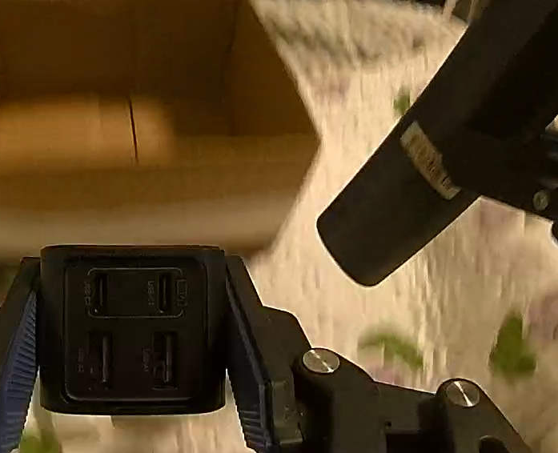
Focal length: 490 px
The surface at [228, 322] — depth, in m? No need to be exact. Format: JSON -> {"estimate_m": 0.11}
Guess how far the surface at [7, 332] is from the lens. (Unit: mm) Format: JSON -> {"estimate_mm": 80}
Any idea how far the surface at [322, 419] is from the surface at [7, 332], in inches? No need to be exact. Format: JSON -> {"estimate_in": 2}
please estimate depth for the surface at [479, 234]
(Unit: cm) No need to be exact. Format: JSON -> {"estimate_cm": 35}
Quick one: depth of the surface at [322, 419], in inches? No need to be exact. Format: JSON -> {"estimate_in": 3}
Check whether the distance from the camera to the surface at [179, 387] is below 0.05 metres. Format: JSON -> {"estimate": false}
